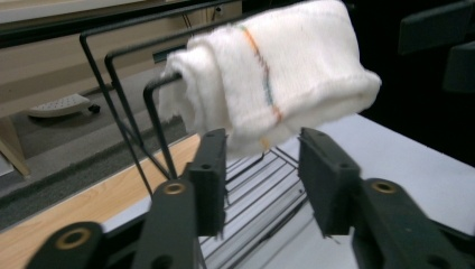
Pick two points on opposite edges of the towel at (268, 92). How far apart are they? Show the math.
Physical span ≈ 7.1 cm
Opposite edges: (239, 22), (287, 138)
Apparent span = √((287 − 239)² + (138 − 22)²) = 126 px
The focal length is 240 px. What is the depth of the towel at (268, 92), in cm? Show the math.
Distance = focal length × physical span ÷ apparent span = 240 × 7.1 ÷ 126 = 13.5 cm
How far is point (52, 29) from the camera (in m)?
0.739
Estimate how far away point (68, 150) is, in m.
1.338
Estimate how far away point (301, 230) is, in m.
0.330
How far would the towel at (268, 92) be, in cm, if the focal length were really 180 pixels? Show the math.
Distance = focal length × physical span ÷ apparent span = 180 × 7.1 ÷ 126 = 10.1 cm
